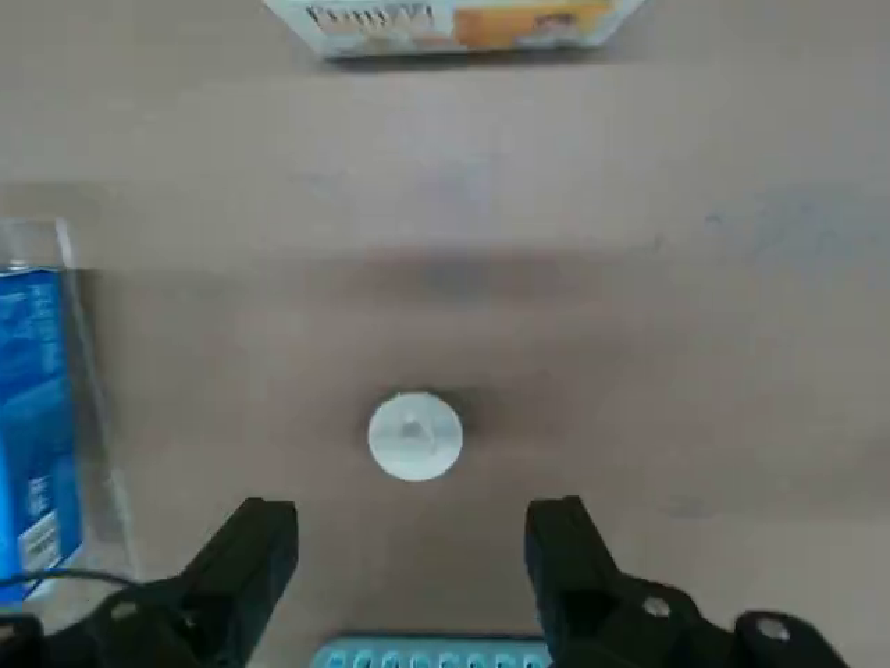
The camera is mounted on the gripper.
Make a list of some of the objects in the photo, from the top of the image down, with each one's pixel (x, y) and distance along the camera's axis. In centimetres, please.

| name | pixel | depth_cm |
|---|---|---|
| clear plastic container | [25, 245] | 32.2 |
| white round cap | [413, 436] | 34.4 |
| blue package | [41, 528] | 29.8 |

